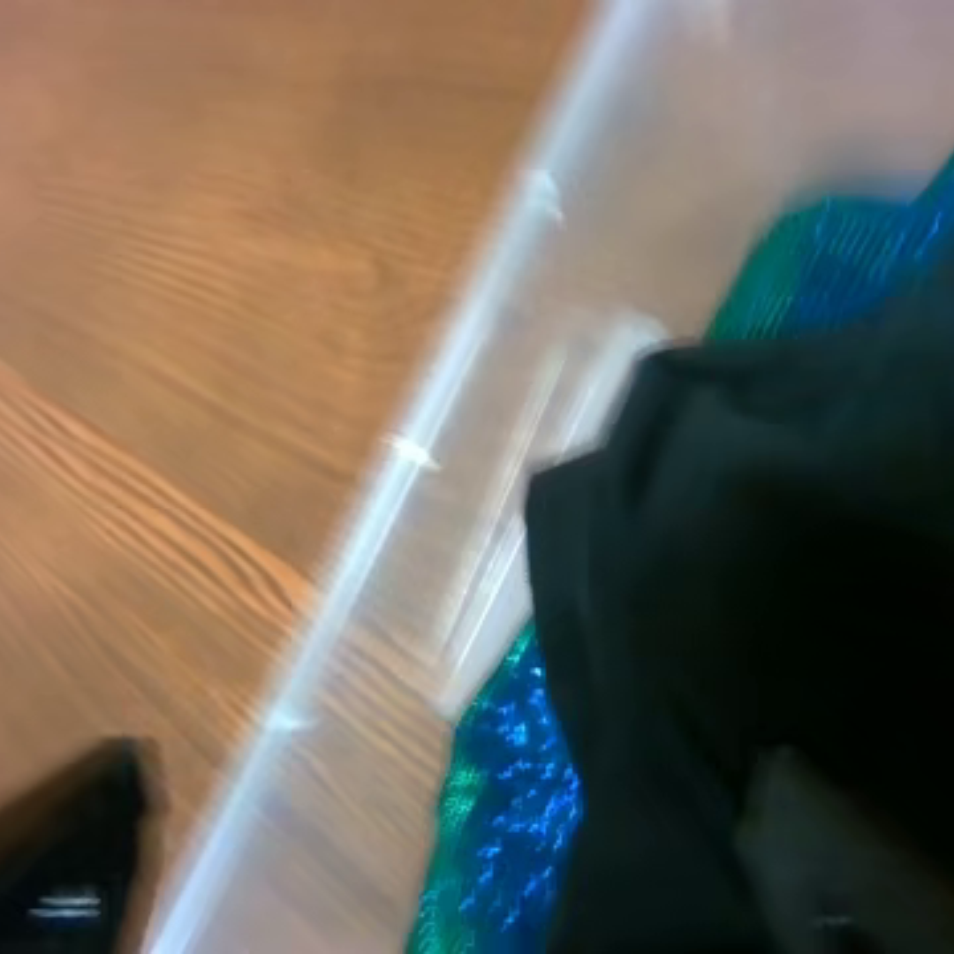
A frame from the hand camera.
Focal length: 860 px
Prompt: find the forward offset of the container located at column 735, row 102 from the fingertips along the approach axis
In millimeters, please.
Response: 250

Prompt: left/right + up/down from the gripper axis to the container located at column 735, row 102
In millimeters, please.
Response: right: 95 / up: 65

